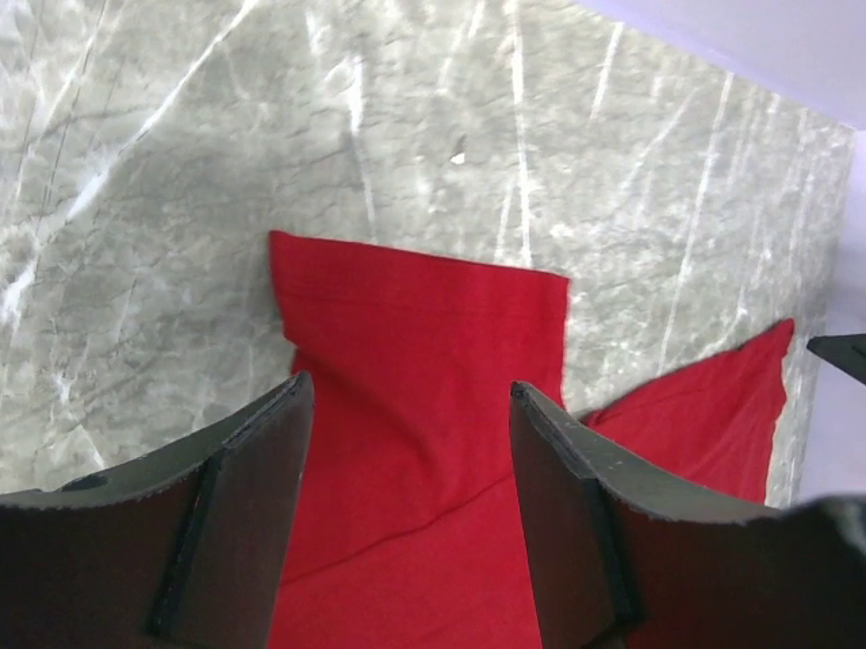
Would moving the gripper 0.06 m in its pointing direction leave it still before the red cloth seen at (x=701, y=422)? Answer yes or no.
Yes.

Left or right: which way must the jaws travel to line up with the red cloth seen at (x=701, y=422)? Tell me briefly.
Right.

